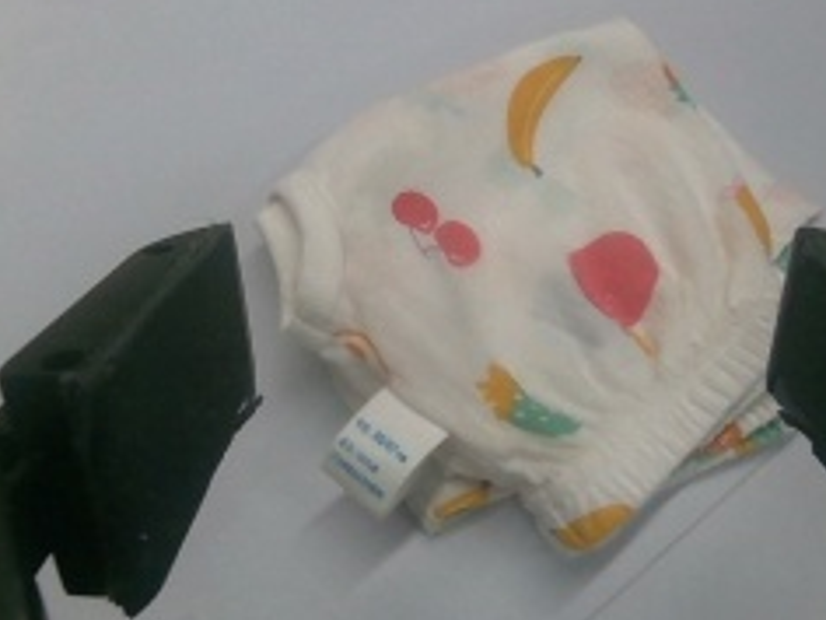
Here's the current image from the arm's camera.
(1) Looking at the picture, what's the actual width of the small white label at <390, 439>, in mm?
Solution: The small white label at <390, 439>: about 20mm.
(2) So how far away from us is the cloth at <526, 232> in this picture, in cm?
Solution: 23.3cm.
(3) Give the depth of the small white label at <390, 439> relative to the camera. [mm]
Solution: It's roughly 179mm from the lens.
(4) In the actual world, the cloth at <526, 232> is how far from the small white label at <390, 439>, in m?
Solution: 0.086m
